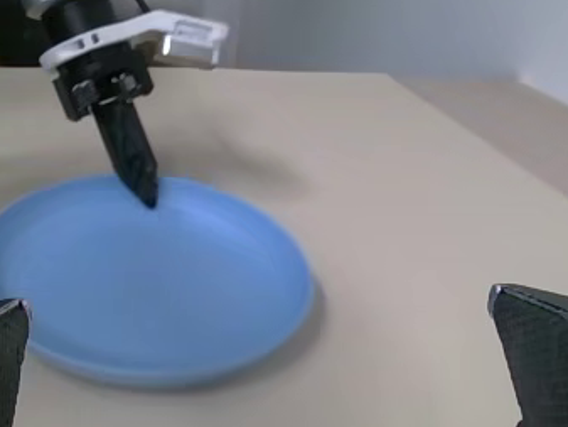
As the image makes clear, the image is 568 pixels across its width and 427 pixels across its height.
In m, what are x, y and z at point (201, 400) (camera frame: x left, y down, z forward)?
(0.039, 0.089, 0.307)

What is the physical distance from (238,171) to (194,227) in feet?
0.400

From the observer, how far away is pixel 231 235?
42.5cm

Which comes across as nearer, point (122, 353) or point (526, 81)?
point (122, 353)

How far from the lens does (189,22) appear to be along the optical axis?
17.29 inches

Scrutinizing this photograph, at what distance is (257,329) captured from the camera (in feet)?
1.139

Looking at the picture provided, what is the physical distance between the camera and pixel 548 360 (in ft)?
0.292

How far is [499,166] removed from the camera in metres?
0.656

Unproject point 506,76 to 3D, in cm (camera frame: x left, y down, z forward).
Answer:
(-29.0, -17.8, 93.4)

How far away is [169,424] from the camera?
289 millimetres

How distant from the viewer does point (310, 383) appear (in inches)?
13.05

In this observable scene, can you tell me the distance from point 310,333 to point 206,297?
0.062 m

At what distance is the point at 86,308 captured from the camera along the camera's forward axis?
34.8 cm

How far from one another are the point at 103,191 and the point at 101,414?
0.191 metres

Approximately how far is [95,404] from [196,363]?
5.2 cm

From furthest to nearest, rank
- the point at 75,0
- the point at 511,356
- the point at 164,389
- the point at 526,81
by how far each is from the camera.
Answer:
the point at 526,81, the point at 75,0, the point at 164,389, the point at 511,356

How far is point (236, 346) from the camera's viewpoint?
33.1 cm

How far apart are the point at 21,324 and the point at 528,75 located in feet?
2.952

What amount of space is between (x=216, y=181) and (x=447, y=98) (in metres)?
0.404

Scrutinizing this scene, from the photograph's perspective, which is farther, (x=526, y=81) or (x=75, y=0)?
(x=526, y=81)

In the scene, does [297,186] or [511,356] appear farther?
[297,186]

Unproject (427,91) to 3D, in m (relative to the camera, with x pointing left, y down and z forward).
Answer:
(-0.169, -0.143, 0.835)

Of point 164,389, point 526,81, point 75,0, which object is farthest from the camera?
point 526,81
